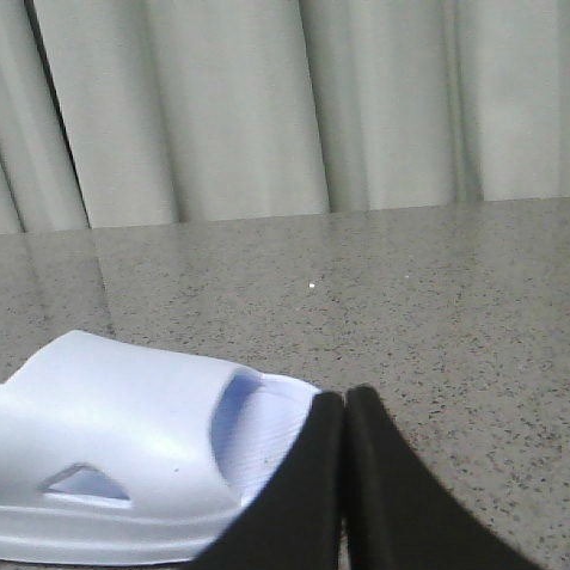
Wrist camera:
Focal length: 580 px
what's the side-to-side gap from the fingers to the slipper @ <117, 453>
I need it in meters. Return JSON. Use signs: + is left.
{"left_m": 0.080}
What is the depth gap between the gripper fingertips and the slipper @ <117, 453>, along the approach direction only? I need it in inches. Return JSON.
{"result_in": 2.9}
